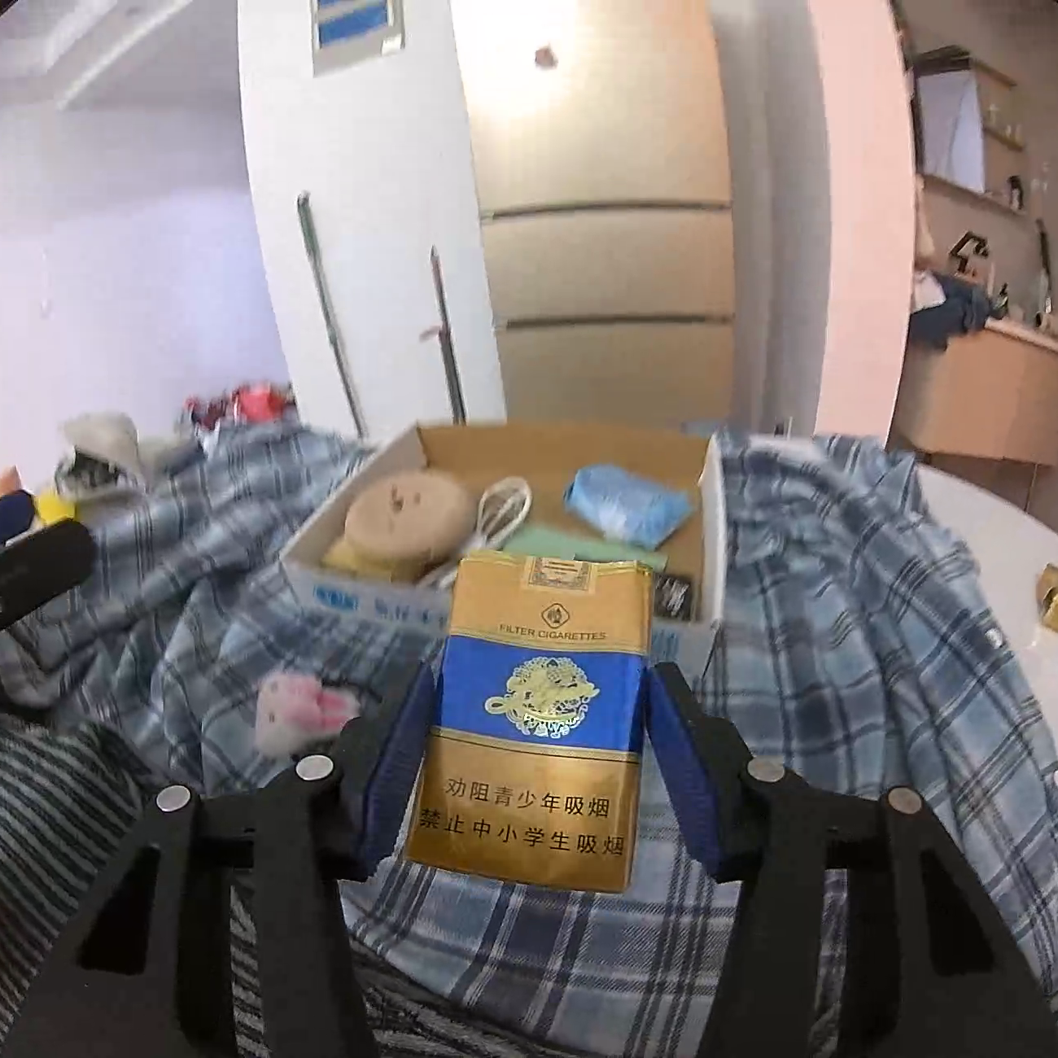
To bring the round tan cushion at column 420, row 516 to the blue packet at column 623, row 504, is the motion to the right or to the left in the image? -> right
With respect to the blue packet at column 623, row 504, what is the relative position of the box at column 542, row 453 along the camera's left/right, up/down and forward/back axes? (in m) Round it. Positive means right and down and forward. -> (-0.05, -0.04, +0.07)
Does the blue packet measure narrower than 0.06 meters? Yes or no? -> yes
